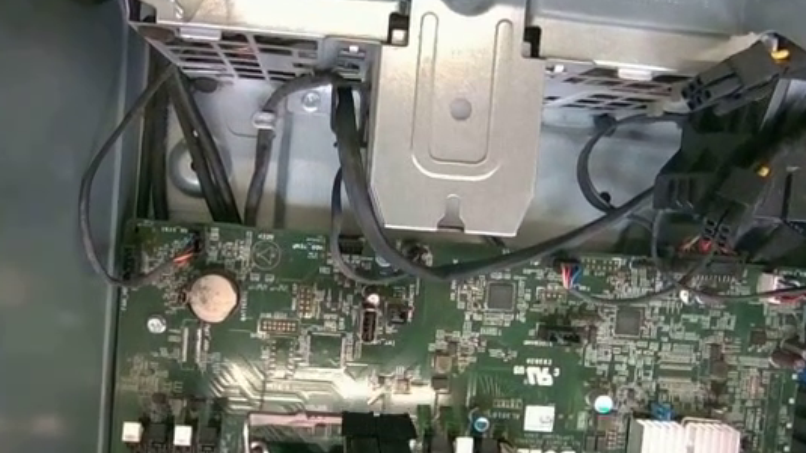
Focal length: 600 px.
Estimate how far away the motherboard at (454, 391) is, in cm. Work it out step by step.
Real size ≈ 30.5 cm
Edges: (116, 376), (794, 407)
Size in pixels = sqrt((794 - 116)^2 + (407 - 376)^2) = 679 px
Depth = focal length * real size / size in pixels = 600 * 30.5 / 679 = 27.0 cm
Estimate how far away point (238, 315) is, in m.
0.257
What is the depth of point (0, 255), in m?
0.156
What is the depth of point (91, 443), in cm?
24.0
